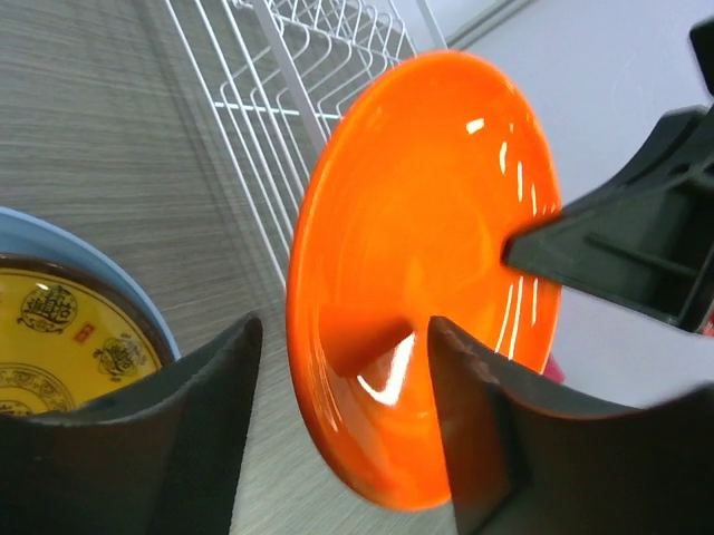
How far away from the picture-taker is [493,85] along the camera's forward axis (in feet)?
0.50

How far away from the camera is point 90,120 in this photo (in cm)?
27.3

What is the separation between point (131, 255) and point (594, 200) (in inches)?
10.04

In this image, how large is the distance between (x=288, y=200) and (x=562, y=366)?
63.6 centimetres

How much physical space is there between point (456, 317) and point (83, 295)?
7.07 inches

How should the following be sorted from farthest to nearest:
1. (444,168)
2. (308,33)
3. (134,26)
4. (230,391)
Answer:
1. (308,33)
2. (134,26)
3. (444,168)
4. (230,391)

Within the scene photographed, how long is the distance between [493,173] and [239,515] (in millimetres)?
242

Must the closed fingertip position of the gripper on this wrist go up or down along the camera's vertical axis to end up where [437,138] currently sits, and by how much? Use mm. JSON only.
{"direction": "up", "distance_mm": 64}

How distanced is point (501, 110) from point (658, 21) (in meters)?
0.68

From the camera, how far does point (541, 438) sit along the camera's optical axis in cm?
6.3

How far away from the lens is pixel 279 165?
39.2 cm

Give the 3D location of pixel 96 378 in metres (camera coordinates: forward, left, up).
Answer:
(0.213, 0.129, -0.053)

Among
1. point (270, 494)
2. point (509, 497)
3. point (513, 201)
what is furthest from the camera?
point (270, 494)

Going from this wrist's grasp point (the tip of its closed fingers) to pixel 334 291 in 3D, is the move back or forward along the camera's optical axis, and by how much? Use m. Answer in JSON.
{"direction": "back", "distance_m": 0.024}

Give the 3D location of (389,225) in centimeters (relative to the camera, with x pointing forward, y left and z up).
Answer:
(14.4, -1.0, 1.4)

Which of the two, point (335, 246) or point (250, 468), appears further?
point (250, 468)

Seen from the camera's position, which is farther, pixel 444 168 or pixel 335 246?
pixel 444 168

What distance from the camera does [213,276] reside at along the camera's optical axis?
30.4 cm

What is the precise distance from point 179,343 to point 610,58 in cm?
74.7

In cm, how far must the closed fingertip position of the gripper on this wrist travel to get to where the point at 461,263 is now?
5.5

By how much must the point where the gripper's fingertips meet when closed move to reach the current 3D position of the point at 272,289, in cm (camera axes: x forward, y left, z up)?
(19.2, 6.3, 0.3)

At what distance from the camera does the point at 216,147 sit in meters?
0.34

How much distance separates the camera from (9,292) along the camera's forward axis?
194 millimetres

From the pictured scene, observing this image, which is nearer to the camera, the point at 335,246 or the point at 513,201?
the point at 335,246

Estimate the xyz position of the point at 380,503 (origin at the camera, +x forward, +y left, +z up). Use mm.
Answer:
(126, -7, -67)

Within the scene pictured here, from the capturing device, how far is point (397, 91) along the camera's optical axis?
0.12 metres

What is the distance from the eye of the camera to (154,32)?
33.5 centimetres
